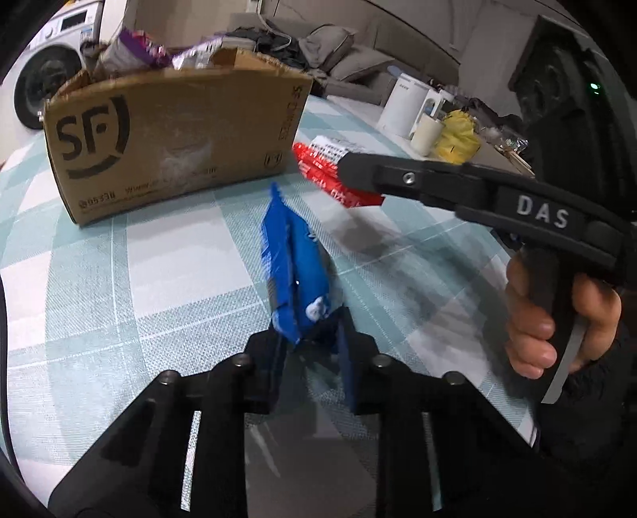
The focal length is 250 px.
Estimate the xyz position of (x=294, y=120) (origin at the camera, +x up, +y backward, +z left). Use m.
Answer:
(0.132, -0.224, 0.019)

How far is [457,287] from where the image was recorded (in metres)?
0.223

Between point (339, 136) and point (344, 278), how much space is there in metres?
0.305

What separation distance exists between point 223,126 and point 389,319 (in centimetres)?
21.0

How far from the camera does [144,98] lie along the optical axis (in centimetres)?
11.9

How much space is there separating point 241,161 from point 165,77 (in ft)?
0.386

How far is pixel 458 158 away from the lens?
3.095 feet

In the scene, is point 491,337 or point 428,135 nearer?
point 491,337

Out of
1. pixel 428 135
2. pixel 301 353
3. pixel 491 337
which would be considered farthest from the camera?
pixel 428 135

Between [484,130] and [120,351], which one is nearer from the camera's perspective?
[120,351]

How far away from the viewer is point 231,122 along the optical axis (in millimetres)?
186

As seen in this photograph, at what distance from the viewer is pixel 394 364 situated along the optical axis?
2.96 inches

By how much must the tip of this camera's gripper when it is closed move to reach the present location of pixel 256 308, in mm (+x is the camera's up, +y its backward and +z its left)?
(-3, -23, 36)

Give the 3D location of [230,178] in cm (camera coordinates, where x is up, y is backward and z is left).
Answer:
(7.4, -23.3, 8.4)

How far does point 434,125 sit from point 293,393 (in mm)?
975

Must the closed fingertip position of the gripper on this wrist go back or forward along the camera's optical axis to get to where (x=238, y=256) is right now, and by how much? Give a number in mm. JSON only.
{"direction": "forward", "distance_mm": 46}

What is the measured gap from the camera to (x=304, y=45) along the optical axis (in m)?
1.330

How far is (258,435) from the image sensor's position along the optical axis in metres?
0.105

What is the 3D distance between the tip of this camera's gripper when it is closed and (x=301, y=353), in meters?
0.031

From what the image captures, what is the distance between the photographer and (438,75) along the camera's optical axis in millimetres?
2649

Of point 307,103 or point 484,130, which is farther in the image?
point 484,130

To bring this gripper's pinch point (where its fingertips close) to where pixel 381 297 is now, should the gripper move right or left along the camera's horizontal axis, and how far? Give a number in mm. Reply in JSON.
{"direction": "right", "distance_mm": 54}

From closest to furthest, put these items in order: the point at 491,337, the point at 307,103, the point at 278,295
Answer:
1. the point at 278,295
2. the point at 491,337
3. the point at 307,103

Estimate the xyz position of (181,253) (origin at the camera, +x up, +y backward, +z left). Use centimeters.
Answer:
(-0.2, -16.3, 9.7)

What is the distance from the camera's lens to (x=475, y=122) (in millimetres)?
1179

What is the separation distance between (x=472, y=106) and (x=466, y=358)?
315.7cm

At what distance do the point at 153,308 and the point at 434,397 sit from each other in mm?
161
